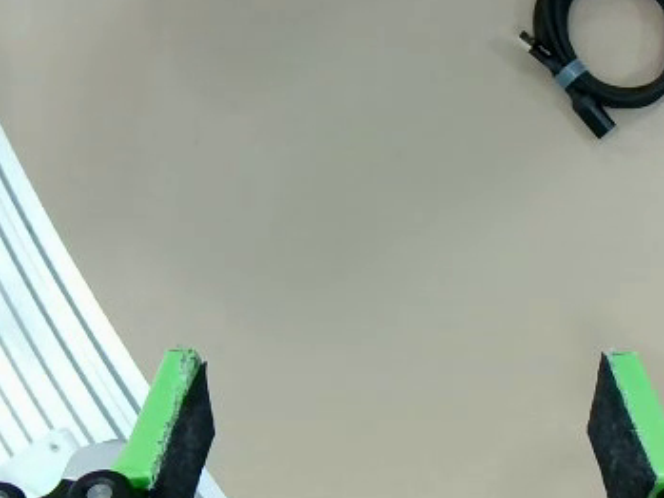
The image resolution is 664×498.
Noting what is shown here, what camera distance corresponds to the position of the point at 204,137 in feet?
1.558

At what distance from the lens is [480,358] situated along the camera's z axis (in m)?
0.452

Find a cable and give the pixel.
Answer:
[619,35]

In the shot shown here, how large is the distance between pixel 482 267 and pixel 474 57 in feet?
0.482

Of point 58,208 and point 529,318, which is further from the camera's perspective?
point 58,208

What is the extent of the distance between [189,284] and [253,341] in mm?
59

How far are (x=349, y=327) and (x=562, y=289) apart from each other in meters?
0.147

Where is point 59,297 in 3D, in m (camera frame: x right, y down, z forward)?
(-0.262, 0.050, 0.630)

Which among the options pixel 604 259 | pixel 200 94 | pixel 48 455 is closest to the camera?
pixel 604 259

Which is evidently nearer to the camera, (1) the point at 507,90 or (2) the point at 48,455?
(1) the point at 507,90

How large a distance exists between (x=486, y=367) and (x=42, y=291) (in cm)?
42.5

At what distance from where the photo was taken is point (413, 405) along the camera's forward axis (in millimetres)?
453

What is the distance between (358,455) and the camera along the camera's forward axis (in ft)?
1.489

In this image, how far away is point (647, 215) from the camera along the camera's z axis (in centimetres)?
44.7

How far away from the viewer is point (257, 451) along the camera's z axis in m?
0.460

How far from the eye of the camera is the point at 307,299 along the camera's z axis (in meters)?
0.463

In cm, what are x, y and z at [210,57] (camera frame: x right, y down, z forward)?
(-8.9, -13.6, 47.8)

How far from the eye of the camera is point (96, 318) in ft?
2.055
